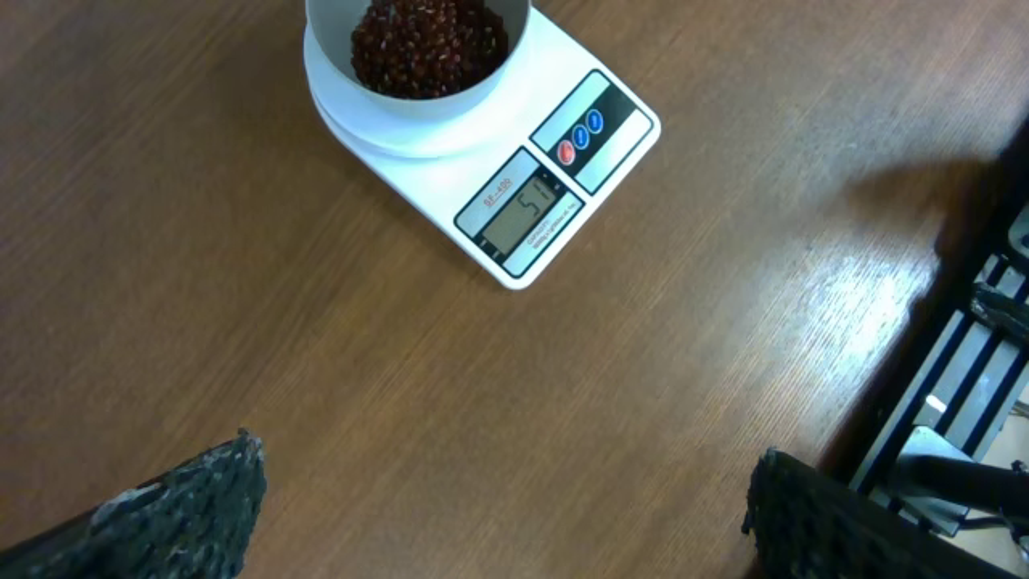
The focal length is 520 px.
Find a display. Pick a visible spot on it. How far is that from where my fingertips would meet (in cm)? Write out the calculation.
Where the fingertips would meet: at (509, 475), depth ≈ 9.5 cm
Display: at (534, 200), depth ≈ 33.2 cm
Ahead = object depth − fingertip depth = 33.2 − 9.5 = 23.7 cm
Right of the fingertips ≈ 1.3 cm
Down from the fingertips ≈ -9.1 cm
Total distance = √(ahead² + right² + down²) = √(23.7² + 1.3² + (-9.1)²) = 25.4 cm
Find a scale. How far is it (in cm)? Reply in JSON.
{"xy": [508, 171], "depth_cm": 33.1}
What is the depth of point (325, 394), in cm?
32.6
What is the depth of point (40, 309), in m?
0.327
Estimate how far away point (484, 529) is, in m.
0.317
